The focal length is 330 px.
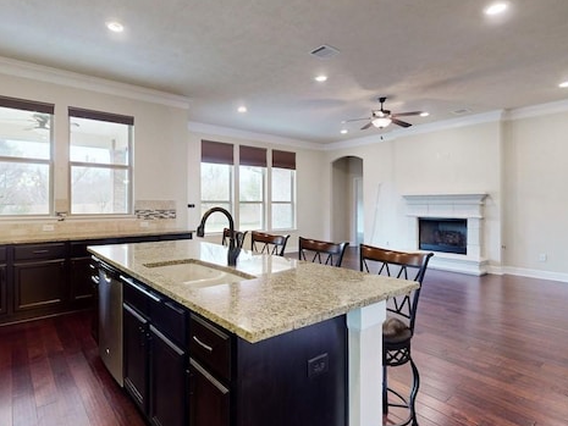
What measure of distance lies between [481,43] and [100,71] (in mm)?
4421

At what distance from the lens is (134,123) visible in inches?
186

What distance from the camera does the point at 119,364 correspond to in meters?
2.21

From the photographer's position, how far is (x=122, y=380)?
2.18m

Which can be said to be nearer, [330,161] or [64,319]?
[64,319]

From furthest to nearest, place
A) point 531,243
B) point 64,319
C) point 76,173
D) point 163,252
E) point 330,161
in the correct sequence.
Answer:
point 330,161 > point 531,243 > point 76,173 > point 64,319 > point 163,252

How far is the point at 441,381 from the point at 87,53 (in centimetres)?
464

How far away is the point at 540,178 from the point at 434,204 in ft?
5.65

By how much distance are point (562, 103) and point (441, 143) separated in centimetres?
188

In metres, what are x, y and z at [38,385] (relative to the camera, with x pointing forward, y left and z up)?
(2.27, 1.79, -1.26)

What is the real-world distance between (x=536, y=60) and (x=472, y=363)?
358 centimetres

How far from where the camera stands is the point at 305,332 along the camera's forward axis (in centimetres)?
136

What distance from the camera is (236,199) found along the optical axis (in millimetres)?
7616

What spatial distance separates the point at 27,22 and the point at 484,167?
24.0ft

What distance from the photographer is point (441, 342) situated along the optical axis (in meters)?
3.34

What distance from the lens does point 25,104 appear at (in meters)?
3.79

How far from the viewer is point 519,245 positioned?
654 cm

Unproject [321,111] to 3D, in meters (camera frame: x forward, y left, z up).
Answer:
(6.16, -0.66, 1.86)

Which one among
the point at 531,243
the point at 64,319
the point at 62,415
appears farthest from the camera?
the point at 531,243

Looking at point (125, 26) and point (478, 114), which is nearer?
point (125, 26)

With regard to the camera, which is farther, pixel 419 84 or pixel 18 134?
pixel 419 84

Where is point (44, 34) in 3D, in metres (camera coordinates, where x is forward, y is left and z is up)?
(3.08, 2.40, 1.78)

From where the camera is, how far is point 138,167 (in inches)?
188
